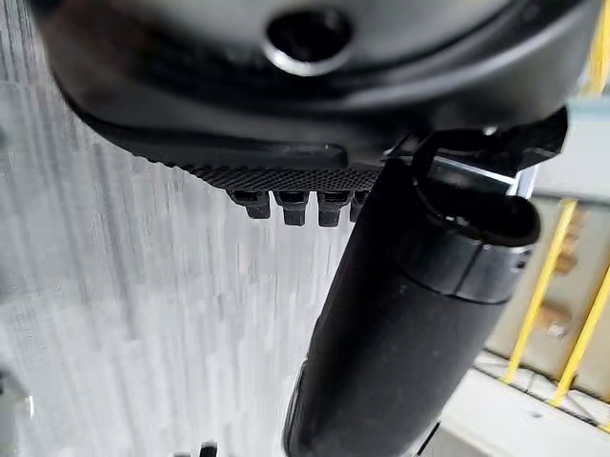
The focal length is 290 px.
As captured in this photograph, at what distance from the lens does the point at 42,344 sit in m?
0.546

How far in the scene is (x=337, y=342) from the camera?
0.254 feet

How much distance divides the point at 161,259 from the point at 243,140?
0.705 m

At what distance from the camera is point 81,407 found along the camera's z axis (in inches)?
25.11

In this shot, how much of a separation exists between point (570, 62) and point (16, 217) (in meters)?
0.694

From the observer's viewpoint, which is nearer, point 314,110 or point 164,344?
point 314,110

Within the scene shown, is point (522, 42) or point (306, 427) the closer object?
point (522, 42)

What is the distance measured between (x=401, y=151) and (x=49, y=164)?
2.110ft

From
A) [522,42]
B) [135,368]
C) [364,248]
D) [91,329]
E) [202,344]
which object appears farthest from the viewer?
[202,344]

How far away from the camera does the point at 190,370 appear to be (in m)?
0.837

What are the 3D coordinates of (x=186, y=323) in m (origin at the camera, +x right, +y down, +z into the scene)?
(-0.354, 0.223, 0.776)

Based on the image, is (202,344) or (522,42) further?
(202,344)

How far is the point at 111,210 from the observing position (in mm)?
568

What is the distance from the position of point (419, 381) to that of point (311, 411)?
1.32 inches

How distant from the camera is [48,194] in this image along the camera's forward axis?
498 millimetres

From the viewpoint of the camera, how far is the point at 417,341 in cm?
7.1

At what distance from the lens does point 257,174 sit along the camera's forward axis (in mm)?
88

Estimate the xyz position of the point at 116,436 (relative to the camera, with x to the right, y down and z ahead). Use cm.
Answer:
(-50.9, 49.6, 72.6)

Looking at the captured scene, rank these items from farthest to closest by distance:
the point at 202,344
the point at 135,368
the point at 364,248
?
the point at 202,344 > the point at 135,368 > the point at 364,248

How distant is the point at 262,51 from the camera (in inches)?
1.93

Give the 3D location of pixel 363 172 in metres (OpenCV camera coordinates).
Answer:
(0.013, -0.020, 0.084)

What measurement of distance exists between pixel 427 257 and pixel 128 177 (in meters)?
0.662
